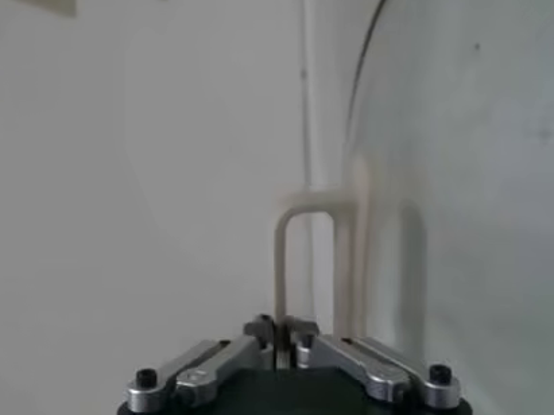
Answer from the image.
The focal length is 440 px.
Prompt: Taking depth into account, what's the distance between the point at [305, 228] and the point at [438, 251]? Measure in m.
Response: 0.390 metres.

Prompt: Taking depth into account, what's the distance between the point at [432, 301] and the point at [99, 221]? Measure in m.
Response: 0.477 metres.

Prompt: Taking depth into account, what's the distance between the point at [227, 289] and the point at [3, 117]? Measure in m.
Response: 0.360 metres.

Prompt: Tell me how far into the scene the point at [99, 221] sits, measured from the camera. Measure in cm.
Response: 57.6 centimetres.

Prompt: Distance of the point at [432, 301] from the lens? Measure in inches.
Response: 8.5 inches.

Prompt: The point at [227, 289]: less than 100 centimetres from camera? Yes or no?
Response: Yes.

